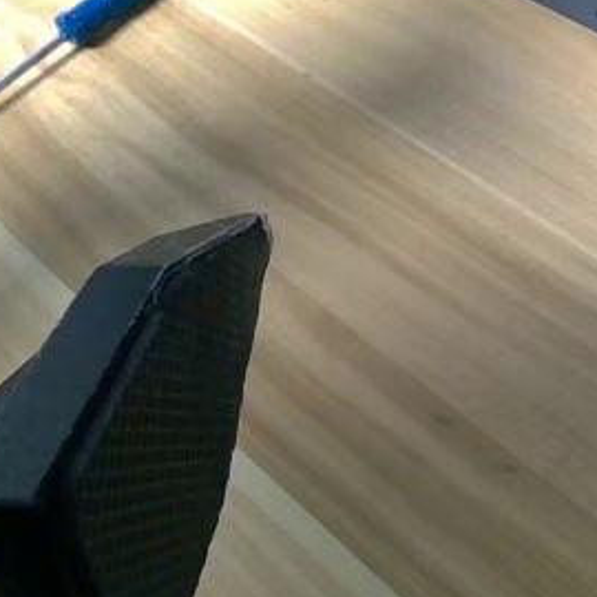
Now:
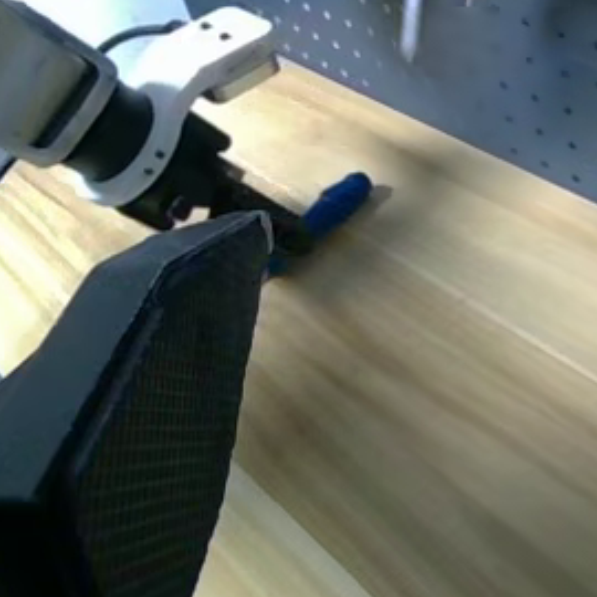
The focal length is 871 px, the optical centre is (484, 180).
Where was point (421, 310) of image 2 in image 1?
[255, 86]
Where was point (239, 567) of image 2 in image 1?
hidden
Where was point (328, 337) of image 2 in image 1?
[147, 116]
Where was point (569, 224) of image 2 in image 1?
out of view
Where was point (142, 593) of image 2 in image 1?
on the gripper
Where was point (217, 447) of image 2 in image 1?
on the gripper
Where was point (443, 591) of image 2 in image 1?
[268, 394]
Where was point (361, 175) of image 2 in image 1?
out of view
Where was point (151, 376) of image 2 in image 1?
on the gripper
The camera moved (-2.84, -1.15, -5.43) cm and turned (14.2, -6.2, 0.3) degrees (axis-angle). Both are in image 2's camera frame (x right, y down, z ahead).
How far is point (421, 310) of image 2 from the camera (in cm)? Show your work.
In image 1: (255, 86)
Lens distortion: small
Without the rotation = (255, 86) rotated by (-14.2, 6.2, -0.3) degrees = (353, 304)
Disparity in x = 353 − 421 = -68 px
Pixels from centre = 353 − 484 = -131 px
Depth = (focal length × move right − pixels from centre × move ahead) / disparity = (871 × (-2.84) − (-131) × (-5.43)) / (-68) = (-2473.64 − 711.33) / (-68) = -3184.97 / (-68) = 46.8 cm
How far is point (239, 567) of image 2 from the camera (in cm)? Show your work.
In image 1: hidden, so can't triangulate
Estimated depth ≈ 36.8 cm
